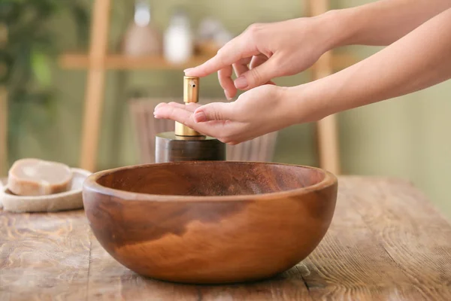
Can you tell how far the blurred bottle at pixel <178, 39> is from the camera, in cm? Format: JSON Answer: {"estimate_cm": 279}
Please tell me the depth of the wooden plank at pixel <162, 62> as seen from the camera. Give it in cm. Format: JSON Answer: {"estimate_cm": 280}
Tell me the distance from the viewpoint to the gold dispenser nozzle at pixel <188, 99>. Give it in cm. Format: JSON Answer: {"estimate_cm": 133}
